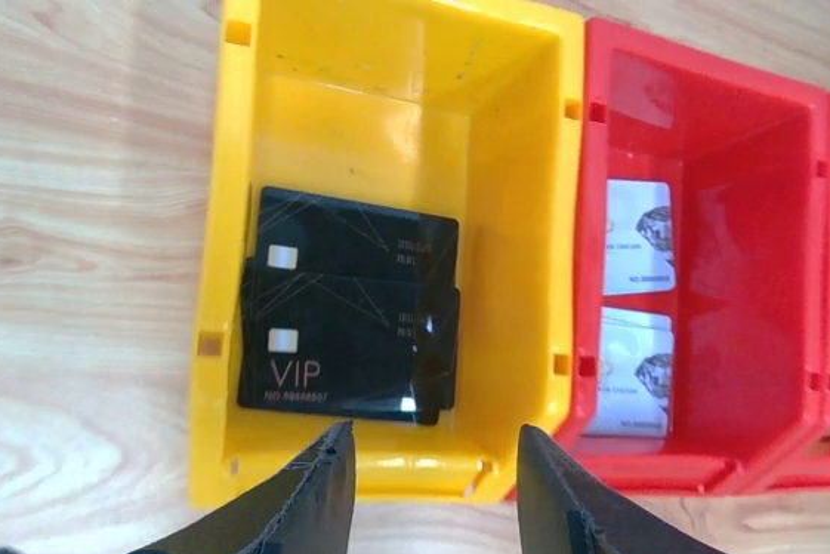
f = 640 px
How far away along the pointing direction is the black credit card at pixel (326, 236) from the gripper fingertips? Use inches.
4.9
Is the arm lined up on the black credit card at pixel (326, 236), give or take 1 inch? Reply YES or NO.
NO.
